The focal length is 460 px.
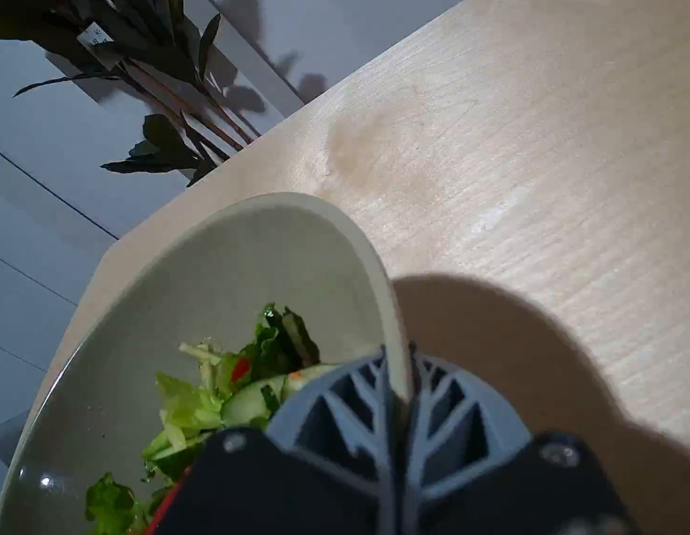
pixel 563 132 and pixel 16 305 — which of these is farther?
pixel 16 305

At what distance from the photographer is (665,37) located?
0.720 ft

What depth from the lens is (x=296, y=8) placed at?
62.43 inches

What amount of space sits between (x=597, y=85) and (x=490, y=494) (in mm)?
251

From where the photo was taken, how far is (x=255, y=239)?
0.670 ft

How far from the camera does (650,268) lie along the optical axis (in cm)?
16.8

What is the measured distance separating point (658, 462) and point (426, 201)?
0.625 feet

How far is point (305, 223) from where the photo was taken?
0.173 metres

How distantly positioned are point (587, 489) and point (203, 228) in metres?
0.191

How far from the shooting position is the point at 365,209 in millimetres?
323

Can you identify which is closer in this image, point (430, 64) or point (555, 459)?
point (555, 459)

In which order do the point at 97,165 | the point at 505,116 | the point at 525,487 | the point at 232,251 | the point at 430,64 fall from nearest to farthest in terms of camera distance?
the point at 525,487, the point at 232,251, the point at 505,116, the point at 430,64, the point at 97,165

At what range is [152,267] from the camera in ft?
0.767

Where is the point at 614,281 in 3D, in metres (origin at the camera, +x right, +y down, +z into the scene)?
(0.110, 0.007, 0.175)

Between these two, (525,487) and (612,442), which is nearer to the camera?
(525,487)

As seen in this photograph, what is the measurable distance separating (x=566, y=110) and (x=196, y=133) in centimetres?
164.5

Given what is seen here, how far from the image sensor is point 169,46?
1388mm

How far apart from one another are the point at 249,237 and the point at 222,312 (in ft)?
0.153

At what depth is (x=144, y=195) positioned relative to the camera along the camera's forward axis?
2287 millimetres

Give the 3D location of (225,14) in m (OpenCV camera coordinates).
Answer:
(-0.461, -0.932, 1.622)

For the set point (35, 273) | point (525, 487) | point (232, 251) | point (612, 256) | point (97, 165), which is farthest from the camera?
point (35, 273)

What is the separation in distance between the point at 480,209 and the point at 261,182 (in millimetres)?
271

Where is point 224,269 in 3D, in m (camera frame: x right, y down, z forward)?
(-0.058, 0.002, 0.222)
